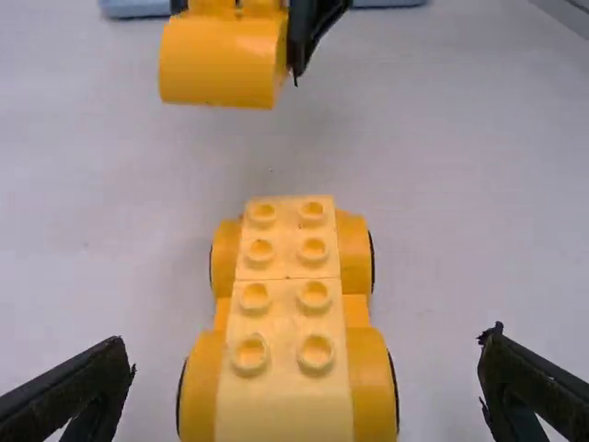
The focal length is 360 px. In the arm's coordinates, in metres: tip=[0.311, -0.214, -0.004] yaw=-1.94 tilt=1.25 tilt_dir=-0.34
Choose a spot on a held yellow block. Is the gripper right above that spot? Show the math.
Held yellow block: at (222, 60)
Going straight down, the gripper lands at: (304, 355)
Gap right in the image ≈ -0.016 m
Gap up in the image ≈ 0.055 m
Image right, in the arm's axes = (cos(yaw), sin(yaw)) = (cos(-1.94), sin(-1.94)) = (-0.361, -0.933)
Image up, in the arm's axes = (-sin(yaw), cos(yaw)) = (0.933, -0.361)
Move = gap right × image right + gap up × image up = -0.016 × (-0.361, -0.933) + 0.055 × (0.933, -0.361) = (0.057, -0.005) m
New position = tip + move = (0.311, -0.214) + (0.057, -0.005) = (0.368, -0.219) m
Distance to move = √(0.057² + (-0.005)²) = 0.057 m
Lined up (within 0.02 m)? 0.057 ≥ 0.02, so no
